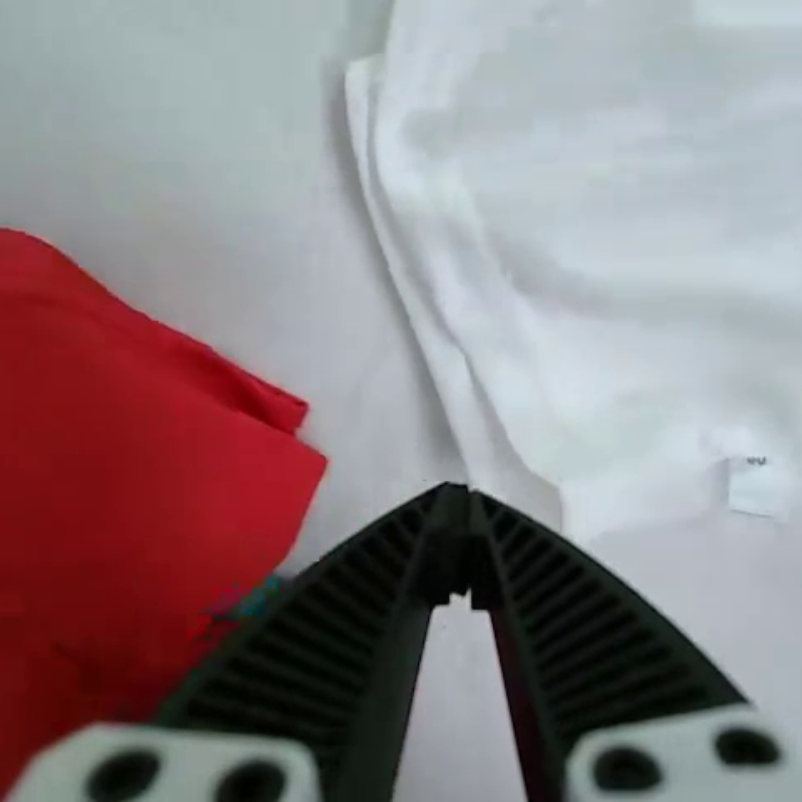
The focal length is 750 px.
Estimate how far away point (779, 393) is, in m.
0.192
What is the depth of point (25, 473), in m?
0.154
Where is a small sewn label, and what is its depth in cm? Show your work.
Position in the image: (761, 483)
Endpoints: (729, 486), (789, 486)
Size in pixels = 789 - 729 = 60 px
True size ≈ 1.6 cm
Depth = focal length × true size / size in pixels = 750 × 1.6 / 60 = 20.0 cm
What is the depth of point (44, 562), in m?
0.153
